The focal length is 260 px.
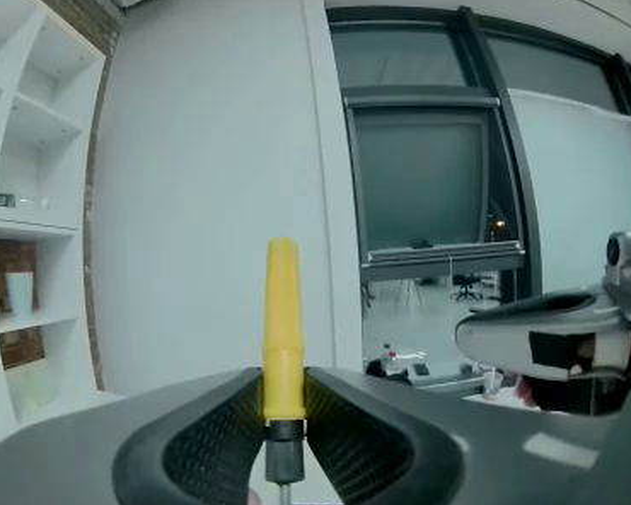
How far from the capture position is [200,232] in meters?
0.91

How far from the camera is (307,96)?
912 mm

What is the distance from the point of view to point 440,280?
135.5 cm

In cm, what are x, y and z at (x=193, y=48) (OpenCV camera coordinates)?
(-55.2, -96.0, 93.4)

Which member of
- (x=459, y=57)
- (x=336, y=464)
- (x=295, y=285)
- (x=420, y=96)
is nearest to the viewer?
(x=336, y=464)

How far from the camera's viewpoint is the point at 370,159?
1.28 m

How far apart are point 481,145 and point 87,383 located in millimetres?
2073

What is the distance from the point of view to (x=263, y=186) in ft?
2.98

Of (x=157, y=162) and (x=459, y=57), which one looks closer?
(x=157, y=162)

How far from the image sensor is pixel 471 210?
1373mm

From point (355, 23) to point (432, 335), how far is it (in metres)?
1.93

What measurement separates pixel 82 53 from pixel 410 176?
5.040 ft

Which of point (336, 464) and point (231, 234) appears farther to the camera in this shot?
point (231, 234)

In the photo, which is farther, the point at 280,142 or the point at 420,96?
the point at 420,96

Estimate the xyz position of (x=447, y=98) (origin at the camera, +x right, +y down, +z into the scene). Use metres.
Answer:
(0.688, -0.783, 1.139)

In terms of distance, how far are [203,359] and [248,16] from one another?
1.54 meters

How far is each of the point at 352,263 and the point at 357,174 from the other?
1.591ft

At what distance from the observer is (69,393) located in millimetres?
514

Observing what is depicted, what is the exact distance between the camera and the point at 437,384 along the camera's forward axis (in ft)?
4.04

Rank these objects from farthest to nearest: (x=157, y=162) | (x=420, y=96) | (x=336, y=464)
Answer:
(x=420, y=96)
(x=157, y=162)
(x=336, y=464)

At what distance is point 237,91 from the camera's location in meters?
0.92

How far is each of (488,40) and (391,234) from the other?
146.6 centimetres

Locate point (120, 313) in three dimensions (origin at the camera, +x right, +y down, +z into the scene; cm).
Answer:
(-82.9, 26.5, 91.2)
